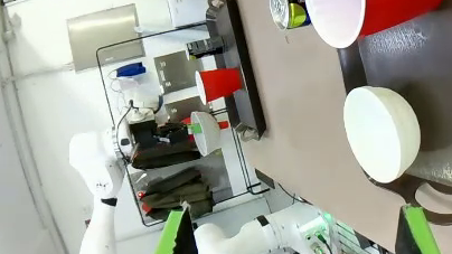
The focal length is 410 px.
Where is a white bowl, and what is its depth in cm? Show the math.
Position in the image: (382, 128)
Opposite edges: (368, 86), (398, 177)
Span in pixels = sqrt((398 - 368)**2 + (177 - 86)**2) = 96 px
True span ~ 10.2 cm
Distance from the camera = focal length * true span / span in pixels = 410 * 10.2 / 96 = 43.6 cm
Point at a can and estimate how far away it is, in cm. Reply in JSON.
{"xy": [288, 7], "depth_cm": 57.3}
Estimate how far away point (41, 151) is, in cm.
389.7
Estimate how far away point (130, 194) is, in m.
4.292
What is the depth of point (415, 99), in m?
0.444
